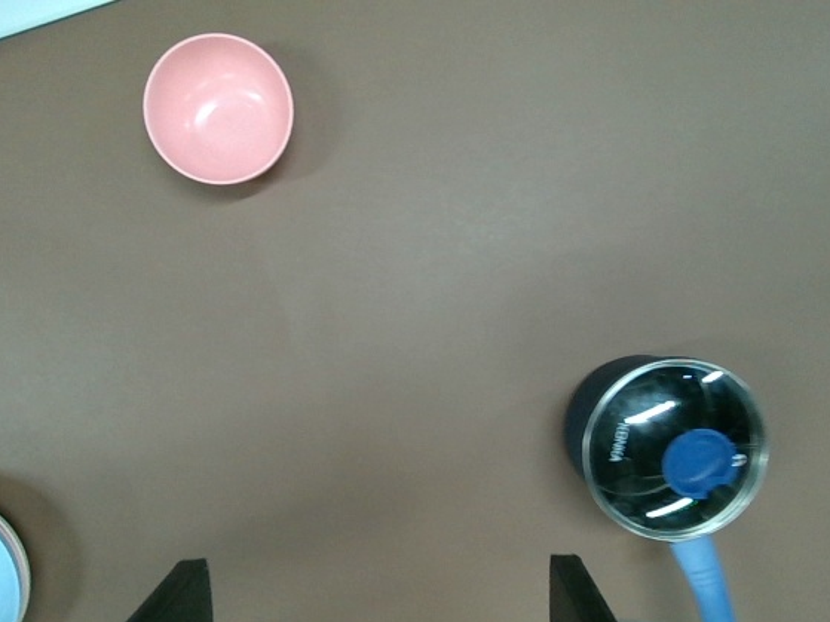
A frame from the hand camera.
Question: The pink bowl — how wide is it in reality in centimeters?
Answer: 13.7

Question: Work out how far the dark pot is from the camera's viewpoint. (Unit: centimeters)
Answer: 48.4

